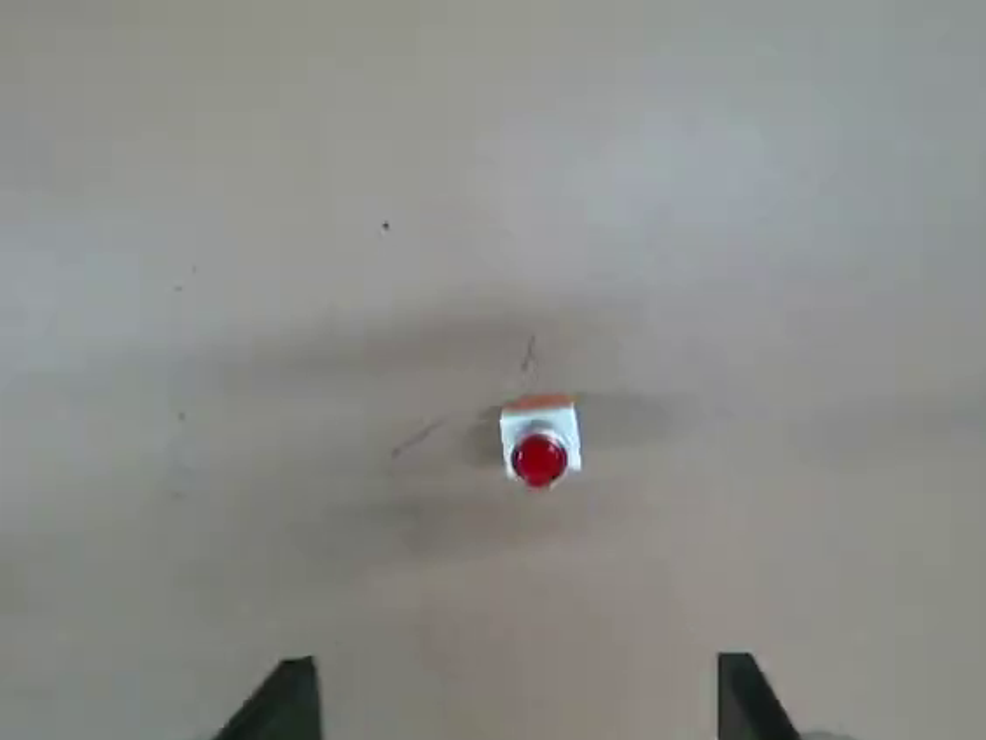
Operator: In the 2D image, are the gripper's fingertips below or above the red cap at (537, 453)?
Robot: Below.
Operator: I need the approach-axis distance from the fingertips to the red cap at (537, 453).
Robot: Approx. 149 mm.
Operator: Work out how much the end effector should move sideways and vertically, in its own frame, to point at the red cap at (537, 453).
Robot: 3 mm left / 24 mm up.
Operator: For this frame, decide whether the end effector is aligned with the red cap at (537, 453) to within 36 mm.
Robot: Yep.
